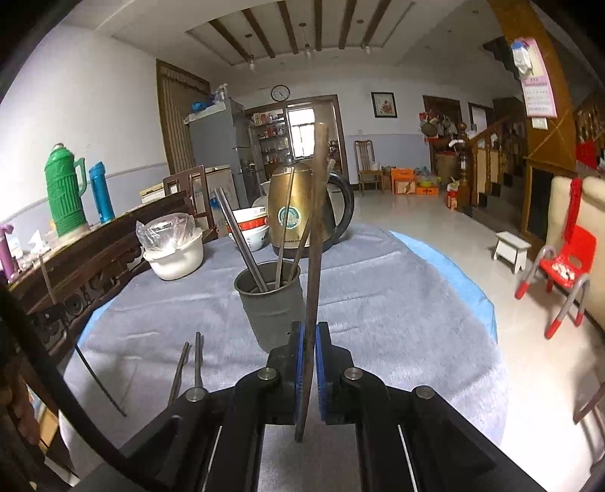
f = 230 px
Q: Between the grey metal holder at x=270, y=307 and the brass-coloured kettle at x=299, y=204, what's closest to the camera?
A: the grey metal holder
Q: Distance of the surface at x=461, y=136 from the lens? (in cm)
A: 209.9 cm
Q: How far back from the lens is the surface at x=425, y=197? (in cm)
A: 340.6 cm
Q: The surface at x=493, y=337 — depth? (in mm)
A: 222 mm
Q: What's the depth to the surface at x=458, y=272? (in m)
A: 0.380 m
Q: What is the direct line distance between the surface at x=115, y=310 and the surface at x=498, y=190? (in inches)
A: 144.6 in
